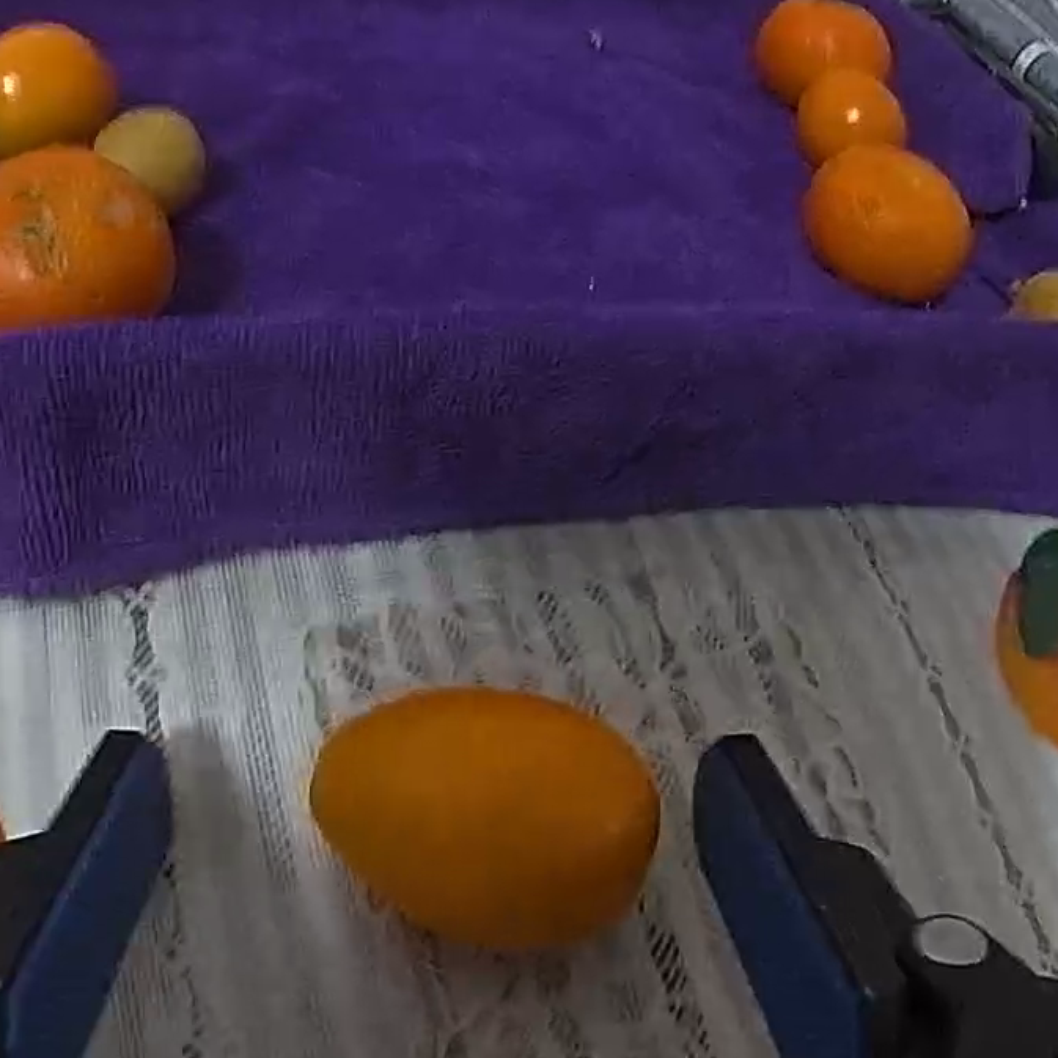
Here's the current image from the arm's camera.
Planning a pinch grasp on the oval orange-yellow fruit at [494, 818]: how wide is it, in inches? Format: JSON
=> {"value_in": 1.6}
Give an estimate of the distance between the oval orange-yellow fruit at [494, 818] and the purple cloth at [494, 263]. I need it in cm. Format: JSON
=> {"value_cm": 12.3}
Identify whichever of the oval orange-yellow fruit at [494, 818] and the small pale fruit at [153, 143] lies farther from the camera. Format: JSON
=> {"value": "small pale fruit"}
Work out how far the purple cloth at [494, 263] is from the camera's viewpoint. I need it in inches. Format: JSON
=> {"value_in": 7.5}
